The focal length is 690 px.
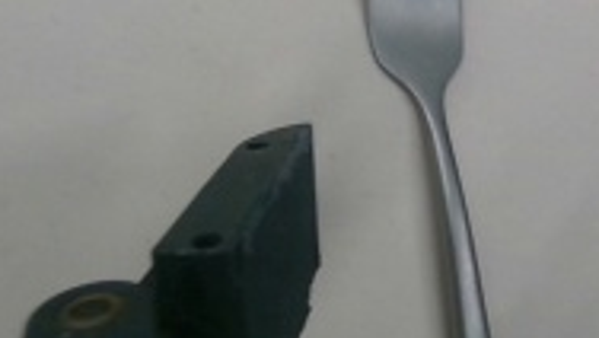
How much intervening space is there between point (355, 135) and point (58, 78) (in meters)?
0.06

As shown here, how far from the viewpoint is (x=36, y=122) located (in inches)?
5.21

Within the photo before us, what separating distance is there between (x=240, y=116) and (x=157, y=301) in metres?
0.07

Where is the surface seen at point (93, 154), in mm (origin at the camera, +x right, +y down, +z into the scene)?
(-36, -3, 134)

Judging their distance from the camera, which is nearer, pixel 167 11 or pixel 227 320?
pixel 227 320

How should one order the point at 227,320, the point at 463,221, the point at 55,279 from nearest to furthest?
the point at 227,320, the point at 55,279, the point at 463,221

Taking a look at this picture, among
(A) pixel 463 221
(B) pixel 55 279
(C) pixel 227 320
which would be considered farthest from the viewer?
(A) pixel 463 221

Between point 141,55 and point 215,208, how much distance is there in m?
0.07

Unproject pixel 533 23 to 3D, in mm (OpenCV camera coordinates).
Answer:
(58, -36, 164)

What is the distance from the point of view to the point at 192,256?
7.2cm

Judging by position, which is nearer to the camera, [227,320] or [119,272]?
[227,320]

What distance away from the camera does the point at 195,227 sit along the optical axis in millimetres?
77

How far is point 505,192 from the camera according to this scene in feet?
0.52

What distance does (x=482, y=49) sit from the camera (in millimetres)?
159

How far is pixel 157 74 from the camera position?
139 millimetres

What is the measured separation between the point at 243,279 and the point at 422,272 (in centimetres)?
8.4

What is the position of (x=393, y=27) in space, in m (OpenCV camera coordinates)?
(0.021, -0.032, 0.153)

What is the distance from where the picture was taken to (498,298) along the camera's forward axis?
0.506 ft

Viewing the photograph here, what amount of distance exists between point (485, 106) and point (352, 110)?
34 millimetres

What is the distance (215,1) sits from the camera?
14.3cm

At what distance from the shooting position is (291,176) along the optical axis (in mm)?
90

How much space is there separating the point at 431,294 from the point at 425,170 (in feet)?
0.09

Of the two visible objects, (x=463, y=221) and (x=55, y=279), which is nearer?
(x=55, y=279)
